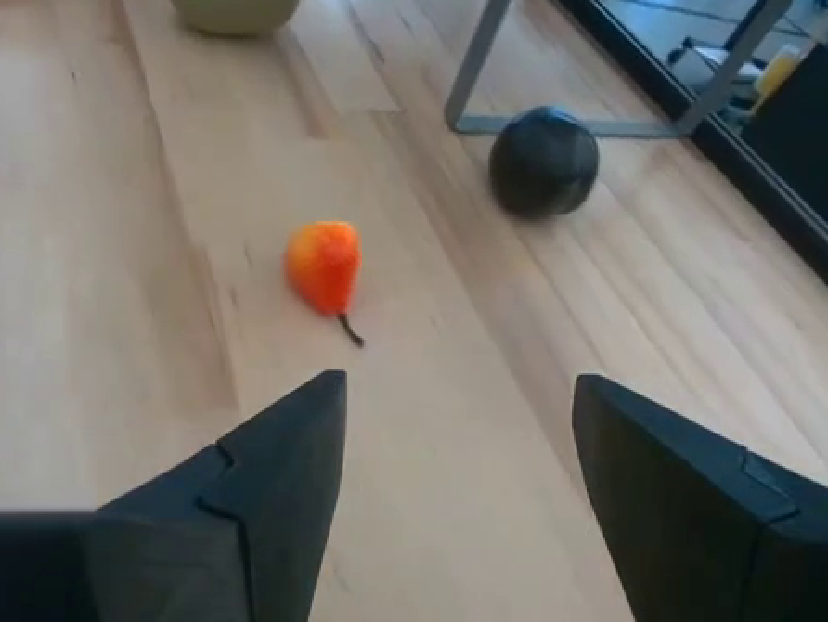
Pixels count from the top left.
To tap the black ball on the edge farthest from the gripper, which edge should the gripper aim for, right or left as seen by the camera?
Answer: right
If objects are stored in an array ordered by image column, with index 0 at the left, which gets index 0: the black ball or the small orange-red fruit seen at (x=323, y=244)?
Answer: the small orange-red fruit
